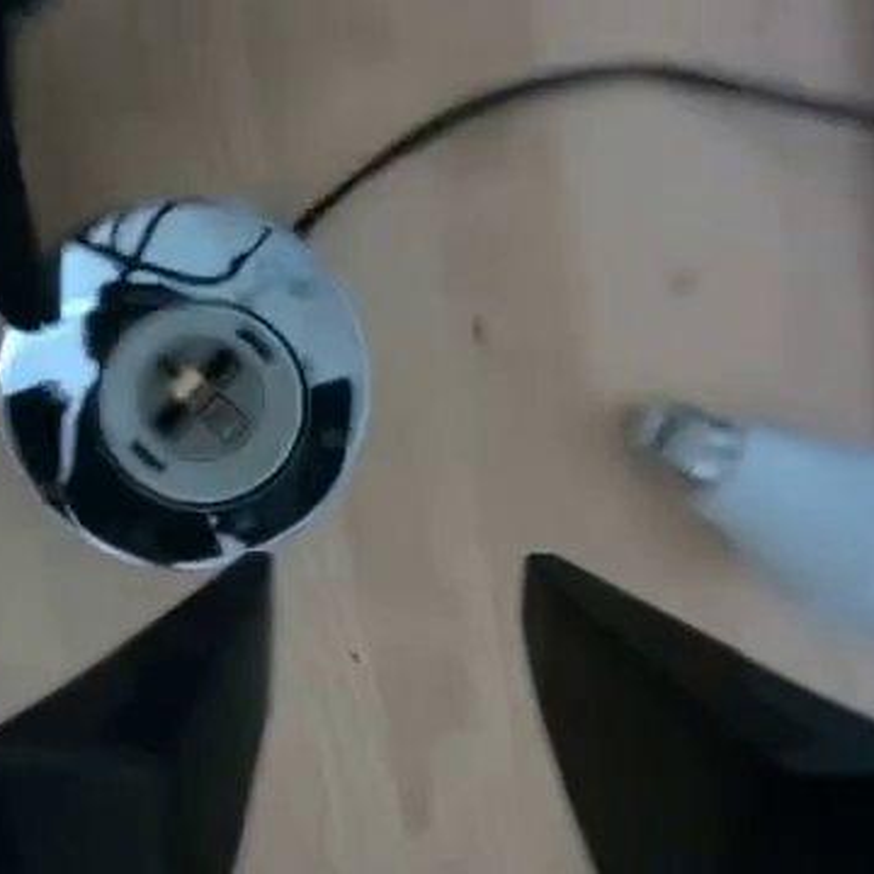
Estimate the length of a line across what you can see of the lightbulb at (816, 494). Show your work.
True size ≈ 5.3 cm
Endpoints: (793, 590), (830, 442)
Apparent size = √((830 - 793)² + (590 - 442)²) = 153 px
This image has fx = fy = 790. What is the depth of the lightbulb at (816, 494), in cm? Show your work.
Distance = focal length × true size / apparent size = 790 × 5.3 / 153 = 27.4 cm
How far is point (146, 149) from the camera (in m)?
0.222
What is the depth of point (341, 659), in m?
0.255
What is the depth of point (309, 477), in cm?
23.3
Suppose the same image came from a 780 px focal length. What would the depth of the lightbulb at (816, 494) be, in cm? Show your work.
Distance = focal length × true size / apparent size = 780 × 5.3 / 153 = 27.0 cm
